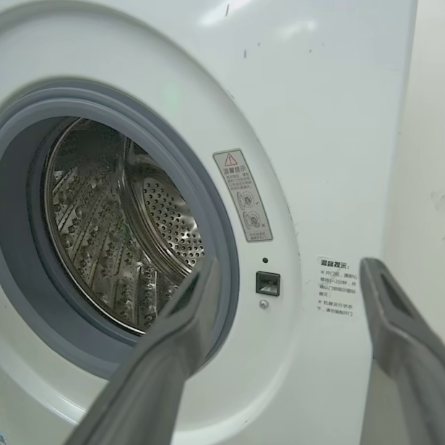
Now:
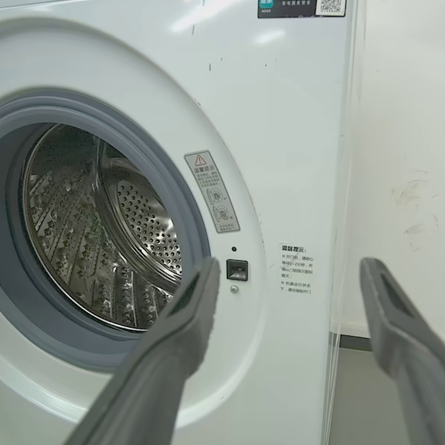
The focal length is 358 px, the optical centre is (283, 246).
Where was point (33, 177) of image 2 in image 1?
[58, 173]
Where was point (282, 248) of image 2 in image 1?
[321, 262]
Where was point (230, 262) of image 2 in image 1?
[260, 274]
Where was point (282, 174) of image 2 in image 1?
[325, 178]
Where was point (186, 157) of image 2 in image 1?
[215, 156]
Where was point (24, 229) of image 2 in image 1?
[45, 226]
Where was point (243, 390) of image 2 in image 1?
[269, 415]
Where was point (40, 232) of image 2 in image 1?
[64, 229]
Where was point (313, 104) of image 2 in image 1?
[366, 97]
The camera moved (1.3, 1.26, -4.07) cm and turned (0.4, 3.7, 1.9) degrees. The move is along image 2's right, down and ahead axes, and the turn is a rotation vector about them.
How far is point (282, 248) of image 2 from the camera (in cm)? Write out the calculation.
Same point in image 1: (321, 262)
Lens distortion: small
Without the rotation = (321, 262) rotated by (-0.4, -3.7, -1.9) degrees = (298, 264)
Disparity in x = 298 - 282 = 16 px
Pixels from centre = 298 - 283 = 15 px
Depth = (focal length * move right - pixels from centre * move ahead) / disparity = (358 * 1.3 - 15 * (-4.07)) / 16 = (465.4 - (-61.05)) / 16 = 526.45 / 16 = 32.9 cm
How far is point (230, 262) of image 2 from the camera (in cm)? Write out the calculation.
Same point in image 1: (260, 274)
Lens distortion: small
Without the rotation = (260, 274) rotated by (-0.4, -3.7, -1.9) degrees = (238, 278)
Disparity in y = 278 - 262 = 16 px
Pixels from centre = 278 - 246 = 32 px
Depth = (focal length * move down - pixels from centre * move ahead) / disparity = (358 * 1.26 - 32 * (-4.07)) / 16 = (451.08 - (-130.24)) / 16 = 581.32 / 16 = 36.3 cm
